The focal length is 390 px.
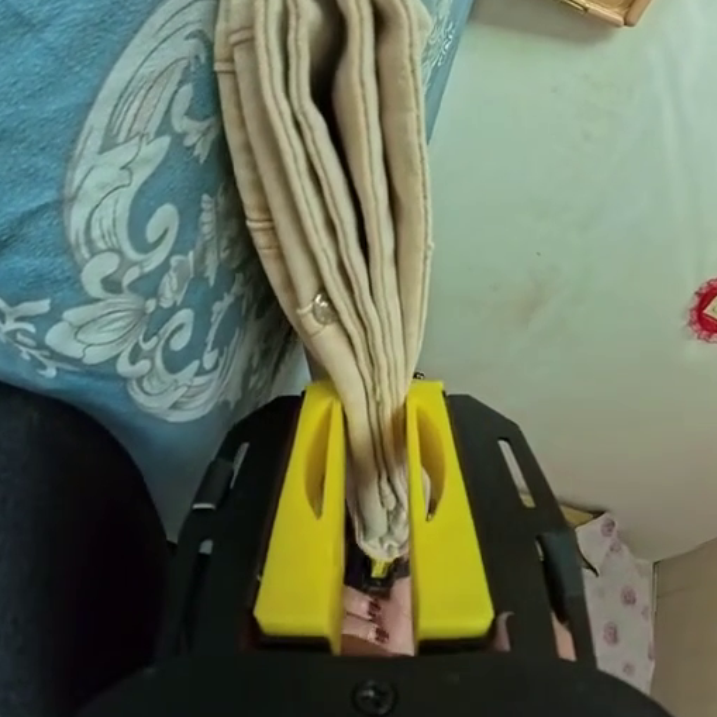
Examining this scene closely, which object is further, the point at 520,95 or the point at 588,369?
the point at 588,369

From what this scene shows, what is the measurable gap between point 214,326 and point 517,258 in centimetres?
196.7

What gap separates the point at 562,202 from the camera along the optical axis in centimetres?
168.6

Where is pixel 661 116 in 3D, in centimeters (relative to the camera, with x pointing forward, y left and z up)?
(123.3, -128.4, 109.9)

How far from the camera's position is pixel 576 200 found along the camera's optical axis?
1.66 m

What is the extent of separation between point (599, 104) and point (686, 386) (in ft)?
6.28

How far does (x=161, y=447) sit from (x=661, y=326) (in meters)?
2.54

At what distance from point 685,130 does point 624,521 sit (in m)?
3.71

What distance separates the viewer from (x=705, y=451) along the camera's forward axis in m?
2.38

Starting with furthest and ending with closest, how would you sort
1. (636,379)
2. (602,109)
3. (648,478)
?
1. (648,478)
2. (636,379)
3. (602,109)

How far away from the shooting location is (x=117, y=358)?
25.3 centimetres

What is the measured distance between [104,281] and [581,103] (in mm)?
1904

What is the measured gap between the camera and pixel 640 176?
4.765 feet

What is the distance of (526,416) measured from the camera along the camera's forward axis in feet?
9.03

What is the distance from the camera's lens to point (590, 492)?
3195mm

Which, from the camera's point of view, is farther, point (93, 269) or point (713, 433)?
point (713, 433)

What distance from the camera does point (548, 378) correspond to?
8.179 ft

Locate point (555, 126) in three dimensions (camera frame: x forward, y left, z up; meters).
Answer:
(1.459, -0.847, 1.047)

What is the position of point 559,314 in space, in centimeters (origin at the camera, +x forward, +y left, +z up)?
(213.3, -117.3, 27.6)

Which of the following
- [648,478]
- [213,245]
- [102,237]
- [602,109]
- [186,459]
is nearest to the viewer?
[102,237]

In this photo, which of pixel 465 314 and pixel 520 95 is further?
pixel 465 314

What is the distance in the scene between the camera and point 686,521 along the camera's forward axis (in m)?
3.03

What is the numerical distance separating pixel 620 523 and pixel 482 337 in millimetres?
2794
